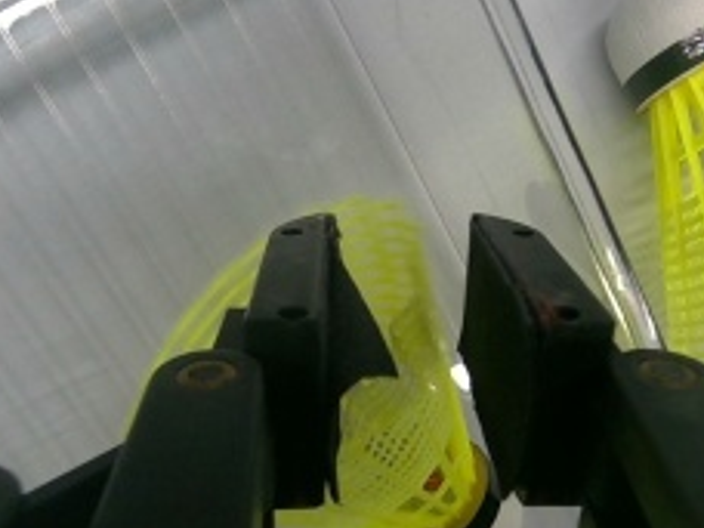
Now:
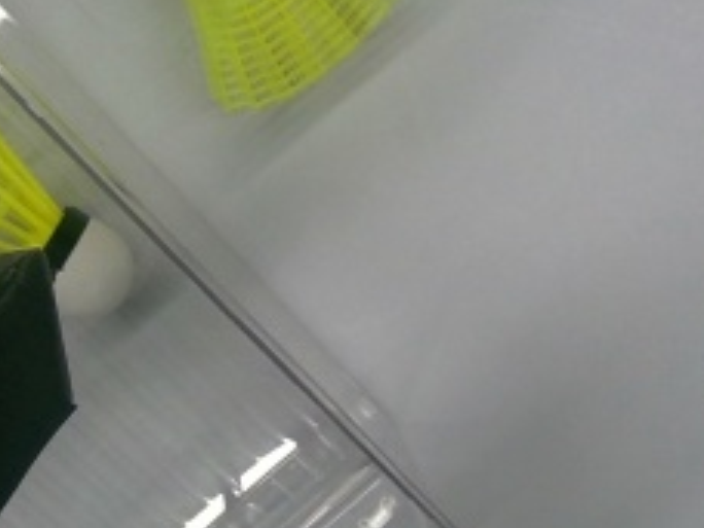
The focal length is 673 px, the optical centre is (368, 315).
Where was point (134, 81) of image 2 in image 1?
hidden
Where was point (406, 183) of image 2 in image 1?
out of view
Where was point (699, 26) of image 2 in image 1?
out of view
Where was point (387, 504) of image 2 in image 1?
out of view
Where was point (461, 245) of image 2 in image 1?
out of view
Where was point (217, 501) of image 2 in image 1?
out of view
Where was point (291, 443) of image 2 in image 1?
out of view
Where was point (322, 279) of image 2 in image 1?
out of view
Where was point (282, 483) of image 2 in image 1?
out of view
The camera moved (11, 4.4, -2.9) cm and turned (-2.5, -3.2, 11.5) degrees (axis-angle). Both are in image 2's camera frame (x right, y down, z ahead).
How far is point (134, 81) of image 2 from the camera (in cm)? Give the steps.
Same point in image 1: hidden, so can't triangulate
Estimated depth ≈ 18.6 cm
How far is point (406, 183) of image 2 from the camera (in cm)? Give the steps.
Same point in image 1: out of view, so can't triangulate
Estimated depth ≈ 20.3 cm
